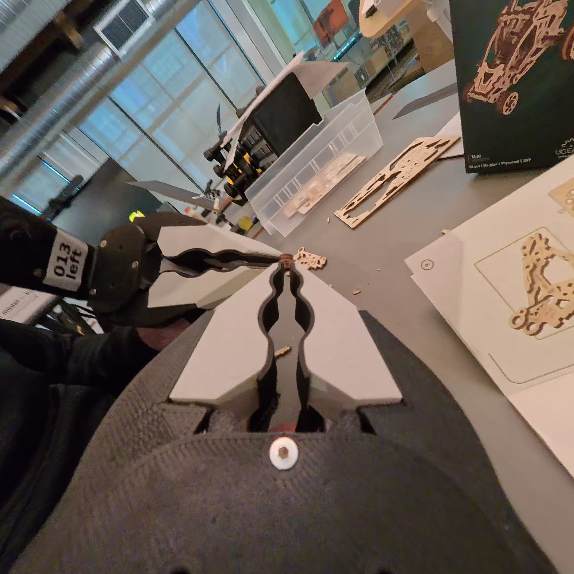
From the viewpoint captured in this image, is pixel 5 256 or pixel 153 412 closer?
pixel 153 412

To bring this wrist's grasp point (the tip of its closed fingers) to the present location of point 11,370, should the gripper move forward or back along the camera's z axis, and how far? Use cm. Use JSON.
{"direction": "forward", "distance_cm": 5.1}

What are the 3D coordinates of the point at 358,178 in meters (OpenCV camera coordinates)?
(0.135, -0.206, 0.457)

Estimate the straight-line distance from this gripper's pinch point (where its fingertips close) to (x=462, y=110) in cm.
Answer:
22.5

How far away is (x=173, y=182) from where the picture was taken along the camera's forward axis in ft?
14.923

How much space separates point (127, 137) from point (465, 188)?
5.375m

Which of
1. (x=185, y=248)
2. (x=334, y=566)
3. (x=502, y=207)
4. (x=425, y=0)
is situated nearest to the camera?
(x=334, y=566)

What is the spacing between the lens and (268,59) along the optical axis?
4250 millimetres

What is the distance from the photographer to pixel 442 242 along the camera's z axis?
14.1cm

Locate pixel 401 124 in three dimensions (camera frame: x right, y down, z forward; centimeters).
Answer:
(23.1, -32.7, 48.4)

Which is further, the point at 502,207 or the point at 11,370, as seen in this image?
the point at 11,370

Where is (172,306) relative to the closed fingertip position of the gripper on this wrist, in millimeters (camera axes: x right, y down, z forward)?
(-80, 29, 15)

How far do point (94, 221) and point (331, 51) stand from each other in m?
4.798

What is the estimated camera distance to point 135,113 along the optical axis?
4021 mm

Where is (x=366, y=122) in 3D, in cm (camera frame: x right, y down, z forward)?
(14.7, -30.4, 44.6)

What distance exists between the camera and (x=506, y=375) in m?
0.124

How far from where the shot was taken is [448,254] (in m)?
0.139

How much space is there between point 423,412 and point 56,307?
0.861 meters

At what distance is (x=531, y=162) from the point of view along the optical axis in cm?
19.7

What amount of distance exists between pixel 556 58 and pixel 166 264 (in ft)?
1.004

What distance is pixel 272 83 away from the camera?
0.608 m

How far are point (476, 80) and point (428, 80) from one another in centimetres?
49.9

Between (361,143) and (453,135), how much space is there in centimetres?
17.8

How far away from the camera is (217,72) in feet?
13.882

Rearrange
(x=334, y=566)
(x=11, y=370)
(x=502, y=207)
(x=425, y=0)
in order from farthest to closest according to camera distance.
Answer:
(x=425, y=0) → (x=11, y=370) → (x=502, y=207) → (x=334, y=566)

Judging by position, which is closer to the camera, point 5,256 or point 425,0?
point 5,256

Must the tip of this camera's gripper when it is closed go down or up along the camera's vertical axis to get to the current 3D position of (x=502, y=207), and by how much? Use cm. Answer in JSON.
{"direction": "up", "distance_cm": 2.8}
